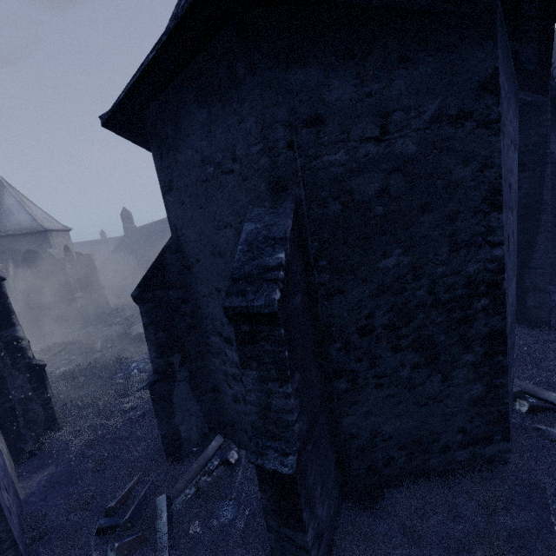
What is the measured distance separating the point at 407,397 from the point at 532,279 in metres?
7.45

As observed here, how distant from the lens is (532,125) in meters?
7.75

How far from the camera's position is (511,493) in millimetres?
4133

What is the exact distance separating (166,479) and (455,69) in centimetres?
827

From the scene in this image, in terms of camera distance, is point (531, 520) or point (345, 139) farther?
point (531, 520)

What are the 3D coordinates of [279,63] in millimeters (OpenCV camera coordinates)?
(16, -2609, 3387)

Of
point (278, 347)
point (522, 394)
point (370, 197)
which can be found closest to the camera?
point (278, 347)

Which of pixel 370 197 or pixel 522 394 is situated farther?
pixel 522 394

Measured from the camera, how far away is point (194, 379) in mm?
5906

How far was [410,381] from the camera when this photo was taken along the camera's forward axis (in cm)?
430

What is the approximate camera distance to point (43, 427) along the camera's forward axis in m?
7.61

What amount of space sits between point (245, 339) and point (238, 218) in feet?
6.17

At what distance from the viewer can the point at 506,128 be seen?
4.64 metres

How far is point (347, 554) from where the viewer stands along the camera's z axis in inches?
146

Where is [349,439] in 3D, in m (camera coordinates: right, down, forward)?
(1.12, 2.52, 4.34)

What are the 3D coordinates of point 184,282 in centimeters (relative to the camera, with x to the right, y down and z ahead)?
(-189, 10, 563)

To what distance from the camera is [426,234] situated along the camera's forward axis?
3.95 m

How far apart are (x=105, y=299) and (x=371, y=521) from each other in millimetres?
26649

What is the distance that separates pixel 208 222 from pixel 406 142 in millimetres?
3175

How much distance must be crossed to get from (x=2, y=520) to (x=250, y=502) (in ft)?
12.2

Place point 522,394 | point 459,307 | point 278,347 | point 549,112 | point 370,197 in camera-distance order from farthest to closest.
point 549,112
point 522,394
point 459,307
point 370,197
point 278,347

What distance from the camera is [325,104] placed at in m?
3.52

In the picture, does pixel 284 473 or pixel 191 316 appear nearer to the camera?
pixel 284 473
